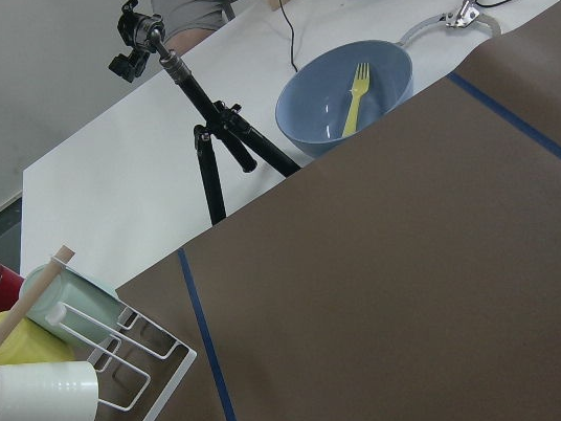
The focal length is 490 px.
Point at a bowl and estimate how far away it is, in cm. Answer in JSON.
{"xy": [313, 103], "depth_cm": 73.5}
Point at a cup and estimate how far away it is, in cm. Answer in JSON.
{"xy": [39, 401], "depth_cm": 41.7}
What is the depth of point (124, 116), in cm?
112.7
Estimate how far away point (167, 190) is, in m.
0.89
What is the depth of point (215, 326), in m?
0.54
